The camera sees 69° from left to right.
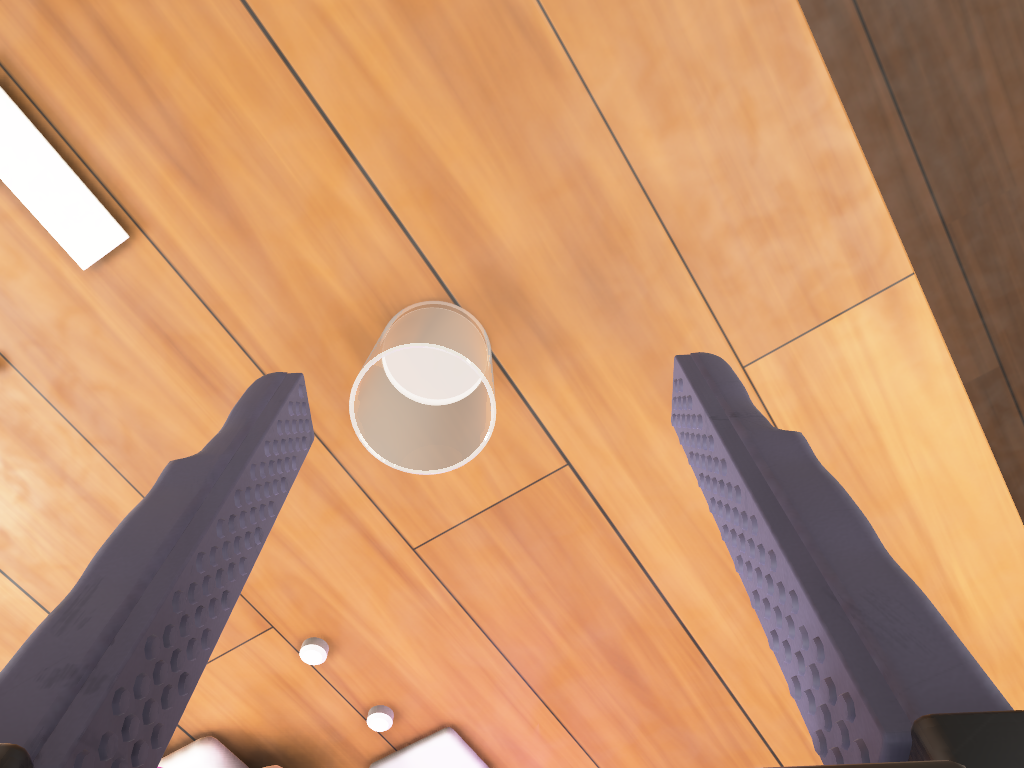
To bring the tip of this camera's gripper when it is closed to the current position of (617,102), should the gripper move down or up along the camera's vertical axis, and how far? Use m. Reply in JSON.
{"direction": "up", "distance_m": 0.171}

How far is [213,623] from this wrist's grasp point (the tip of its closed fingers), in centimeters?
7.6

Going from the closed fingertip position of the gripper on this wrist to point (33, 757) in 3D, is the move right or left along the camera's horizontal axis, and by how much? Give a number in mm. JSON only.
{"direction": "left", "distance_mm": 43}

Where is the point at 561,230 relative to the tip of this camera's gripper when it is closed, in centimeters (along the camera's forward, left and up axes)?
(31.0, -3.6, 10.1)

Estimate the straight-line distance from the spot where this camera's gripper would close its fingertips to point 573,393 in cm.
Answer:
36.0

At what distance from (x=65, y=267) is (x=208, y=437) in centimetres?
14.4

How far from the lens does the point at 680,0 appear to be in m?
0.425

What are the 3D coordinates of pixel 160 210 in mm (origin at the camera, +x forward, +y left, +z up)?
(470, 220, 109)

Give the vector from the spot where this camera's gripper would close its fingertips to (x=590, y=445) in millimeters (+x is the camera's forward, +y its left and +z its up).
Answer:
(374, -62, -42)

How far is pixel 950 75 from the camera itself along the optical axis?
113.6 cm

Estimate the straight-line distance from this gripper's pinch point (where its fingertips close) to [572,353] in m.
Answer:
0.348

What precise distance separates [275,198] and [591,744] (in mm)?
526

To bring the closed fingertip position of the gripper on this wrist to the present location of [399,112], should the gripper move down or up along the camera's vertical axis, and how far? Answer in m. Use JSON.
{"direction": "up", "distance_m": 0.165}

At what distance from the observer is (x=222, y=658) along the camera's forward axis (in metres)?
0.621

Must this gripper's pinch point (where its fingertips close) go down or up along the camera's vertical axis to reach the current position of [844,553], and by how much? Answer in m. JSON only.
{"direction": "down", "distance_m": 0.019}

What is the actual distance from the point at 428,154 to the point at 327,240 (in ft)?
0.280

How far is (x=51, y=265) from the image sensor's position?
1.587 ft

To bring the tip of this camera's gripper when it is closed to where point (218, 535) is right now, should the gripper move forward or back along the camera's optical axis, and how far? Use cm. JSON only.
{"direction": "back", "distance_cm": 5.3}

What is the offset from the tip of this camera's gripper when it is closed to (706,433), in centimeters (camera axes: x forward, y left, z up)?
(-3.0, -4.1, -0.6)

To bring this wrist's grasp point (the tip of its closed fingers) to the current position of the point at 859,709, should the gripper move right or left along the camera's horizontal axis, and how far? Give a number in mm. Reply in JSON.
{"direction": "right", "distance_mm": 41}
